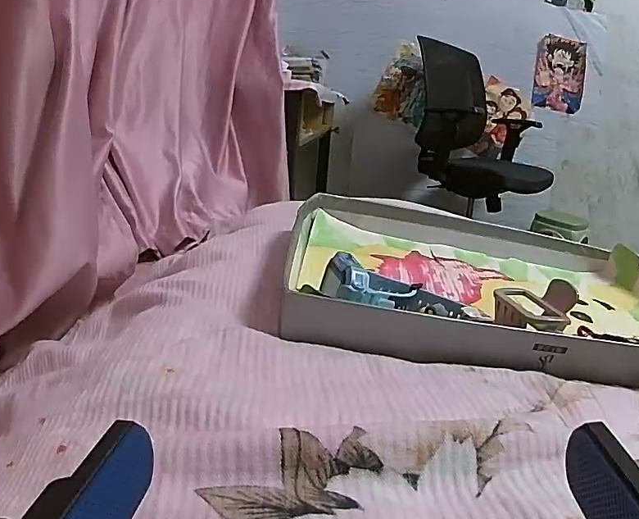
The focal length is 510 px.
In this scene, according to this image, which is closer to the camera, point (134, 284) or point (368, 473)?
point (368, 473)

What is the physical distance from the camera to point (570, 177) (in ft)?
7.27

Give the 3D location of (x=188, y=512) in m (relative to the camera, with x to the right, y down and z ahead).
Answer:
(-0.046, 0.084, 0.151)

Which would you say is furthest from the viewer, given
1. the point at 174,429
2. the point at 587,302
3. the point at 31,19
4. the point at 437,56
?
the point at 437,56

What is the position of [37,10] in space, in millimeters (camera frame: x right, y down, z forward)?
(-248, -217, 349)

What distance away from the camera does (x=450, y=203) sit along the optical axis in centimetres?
231.1

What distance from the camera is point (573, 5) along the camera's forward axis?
197.4 centimetres

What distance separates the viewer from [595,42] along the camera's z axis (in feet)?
6.59

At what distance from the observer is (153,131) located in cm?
92.2

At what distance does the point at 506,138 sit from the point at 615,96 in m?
0.66

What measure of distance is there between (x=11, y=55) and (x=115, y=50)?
0.27m

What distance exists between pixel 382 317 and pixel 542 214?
82.48 inches

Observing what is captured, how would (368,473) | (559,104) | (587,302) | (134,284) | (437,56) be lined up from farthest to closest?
1. (559,104)
2. (437,56)
3. (134,284)
4. (587,302)
5. (368,473)

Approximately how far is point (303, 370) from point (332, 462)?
8.8 cm

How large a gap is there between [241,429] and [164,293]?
19.0 cm

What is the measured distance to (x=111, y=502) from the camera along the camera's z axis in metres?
0.09

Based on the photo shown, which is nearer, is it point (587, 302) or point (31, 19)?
point (31, 19)

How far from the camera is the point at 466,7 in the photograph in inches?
81.09

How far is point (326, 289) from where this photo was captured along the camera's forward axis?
1.080ft

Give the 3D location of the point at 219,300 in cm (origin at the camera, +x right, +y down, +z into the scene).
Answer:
(-6.8, 2.8, 34.0)

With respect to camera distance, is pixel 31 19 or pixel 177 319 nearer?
pixel 177 319

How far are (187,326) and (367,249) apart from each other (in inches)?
8.98

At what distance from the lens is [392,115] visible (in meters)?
2.25
